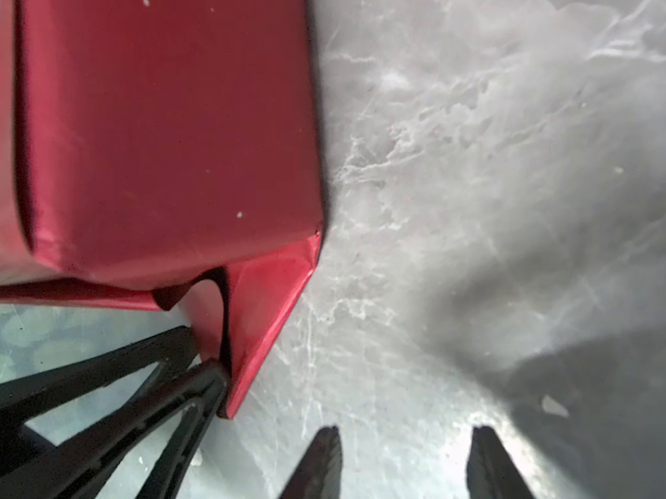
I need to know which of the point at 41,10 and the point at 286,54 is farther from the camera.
The more distant is the point at 286,54.
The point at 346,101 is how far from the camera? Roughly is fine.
13 cm or so.
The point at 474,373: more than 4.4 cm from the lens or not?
Yes.
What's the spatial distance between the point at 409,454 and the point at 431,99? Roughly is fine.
Looks like 10 cm.
